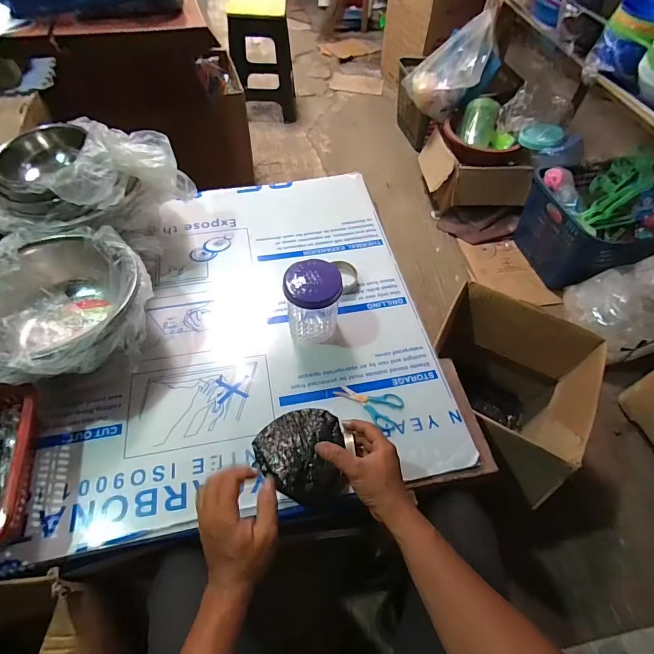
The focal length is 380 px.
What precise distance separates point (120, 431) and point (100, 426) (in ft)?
0.117

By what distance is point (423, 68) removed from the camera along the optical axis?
155.5 centimetres

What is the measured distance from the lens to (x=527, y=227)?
57.80 inches

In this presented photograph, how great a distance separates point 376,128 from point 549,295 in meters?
1.217

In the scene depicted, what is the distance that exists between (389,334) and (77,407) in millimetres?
582

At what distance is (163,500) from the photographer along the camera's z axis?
0.573 metres

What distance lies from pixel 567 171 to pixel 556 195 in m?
0.096

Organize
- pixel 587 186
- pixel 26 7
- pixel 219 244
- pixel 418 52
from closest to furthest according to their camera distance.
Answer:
pixel 219 244 → pixel 26 7 → pixel 587 186 → pixel 418 52

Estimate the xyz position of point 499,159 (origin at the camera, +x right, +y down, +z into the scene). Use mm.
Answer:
(708, -685, 1560)

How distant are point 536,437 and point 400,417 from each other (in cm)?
43.3

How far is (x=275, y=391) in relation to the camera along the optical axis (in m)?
0.689

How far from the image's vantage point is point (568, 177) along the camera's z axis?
51.78 inches

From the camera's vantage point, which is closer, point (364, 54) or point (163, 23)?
point (163, 23)

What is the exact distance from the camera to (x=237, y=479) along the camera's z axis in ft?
1.338

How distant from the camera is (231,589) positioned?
365 millimetres

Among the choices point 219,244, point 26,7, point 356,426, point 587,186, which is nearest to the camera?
point 356,426

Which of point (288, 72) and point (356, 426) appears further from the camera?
point (288, 72)

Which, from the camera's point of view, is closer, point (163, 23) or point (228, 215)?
point (228, 215)

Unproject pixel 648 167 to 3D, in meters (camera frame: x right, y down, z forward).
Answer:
(1.044, -0.518, 1.237)

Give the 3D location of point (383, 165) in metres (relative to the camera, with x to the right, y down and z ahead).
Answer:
(0.270, -0.770, 1.817)

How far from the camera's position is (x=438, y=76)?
151.1 centimetres

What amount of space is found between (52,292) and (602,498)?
143.1cm

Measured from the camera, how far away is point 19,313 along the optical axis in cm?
67.1
